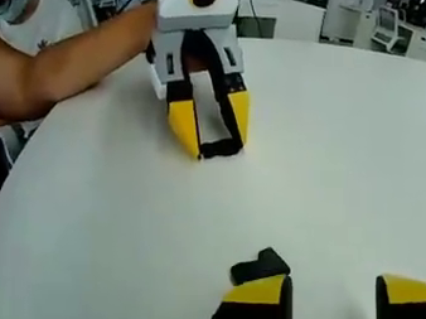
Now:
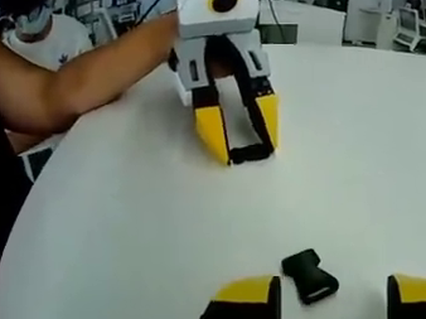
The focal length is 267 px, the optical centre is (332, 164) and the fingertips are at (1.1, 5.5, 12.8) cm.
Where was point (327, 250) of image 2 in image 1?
[295, 250]
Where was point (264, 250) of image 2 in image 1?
[231, 248]
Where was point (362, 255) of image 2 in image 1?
[331, 256]
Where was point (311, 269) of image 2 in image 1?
[271, 268]
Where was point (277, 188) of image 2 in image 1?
[246, 185]
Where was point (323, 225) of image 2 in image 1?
[291, 224]
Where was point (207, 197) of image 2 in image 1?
[177, 192]
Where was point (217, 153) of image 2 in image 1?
[188, 147]
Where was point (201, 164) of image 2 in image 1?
[172, 158]
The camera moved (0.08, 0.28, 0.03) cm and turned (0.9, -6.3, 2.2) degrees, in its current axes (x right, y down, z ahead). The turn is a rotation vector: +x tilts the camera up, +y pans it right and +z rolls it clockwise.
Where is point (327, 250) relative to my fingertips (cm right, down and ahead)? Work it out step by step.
Same point in image 1: (295, 250)
Lens distortion: small
Corrected for the turn = (295, 250) rotated by (-0.9, 6.3, -2.2) degrees = (328, 255)
Shift in y = 255 − 250 = 5 px, too small to triangulate
Depth by eye ≈ 15.2 cm
Right of the camera ≈ -0.3 cm
Down from the camera ≈ 5.1 cm
Offset = (right, down, depth) − fingertips = (-0.3, 5.1, 15.2) − (1.1, 5.5, 12.8) = (-1.4, -0.4, 2.4) cm
Between the fingers? no
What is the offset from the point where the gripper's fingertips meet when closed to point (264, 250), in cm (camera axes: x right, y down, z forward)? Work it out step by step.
Same point in image 1: (231, 248)
Lens distortion: too large to triangulate
Depth by eye ≈ 14.6 cm
Right of the camera ≈ -4.0 cm
Down from the camera ≈ 5.0 cm
Offset = (right, down, depth) − fingertips = (-4.0, 5.0, 14.6) − (1.1, 5.5, 12.8) = (-5.1, -0.5, 1.8) cm
Between the fingers? no
